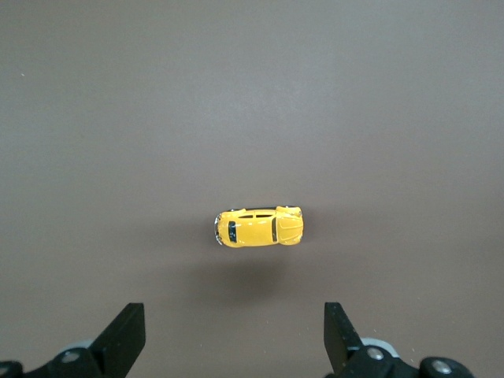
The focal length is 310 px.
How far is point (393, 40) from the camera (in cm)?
36.6
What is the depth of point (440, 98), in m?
0.38
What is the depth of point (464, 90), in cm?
37.4
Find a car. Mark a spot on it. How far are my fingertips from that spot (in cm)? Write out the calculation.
Where the fingertips would meet: at (235, 307), depth ≈ 16.4 cm
Car: at (258, 227), depth ≈ 36.0 cm
Forward = object depth - fingertip depth = 36.0 - 16.4 = 19.6 cm
Right of the fingertips ≈ 1.5 cm
Down from the fingertips ≈ -2.0 cm
Straight-line distance = sqrt(forward^2 + right^2 + down^2) = sqrt(19.6^2 + 1.5^2 + (-2.0)^2) = 19.8 cm
